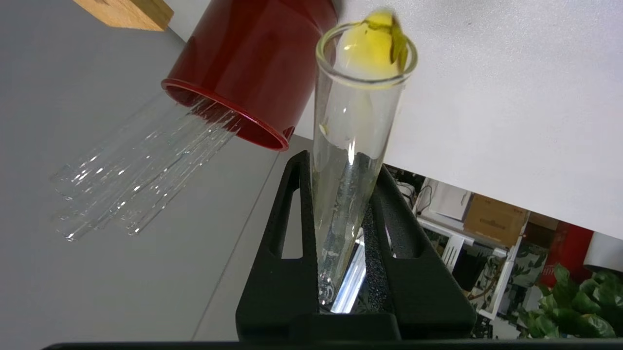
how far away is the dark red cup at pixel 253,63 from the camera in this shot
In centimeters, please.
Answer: 15.8 centimeters
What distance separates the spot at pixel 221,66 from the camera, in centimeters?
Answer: 15.5 centimeters
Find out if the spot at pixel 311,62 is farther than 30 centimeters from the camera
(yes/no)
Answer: no
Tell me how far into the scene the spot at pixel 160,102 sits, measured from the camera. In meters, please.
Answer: 0.369 meters
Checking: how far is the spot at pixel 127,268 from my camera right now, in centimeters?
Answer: 40.0 centimeters
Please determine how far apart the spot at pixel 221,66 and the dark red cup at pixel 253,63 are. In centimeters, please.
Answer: 1.6 centimeters
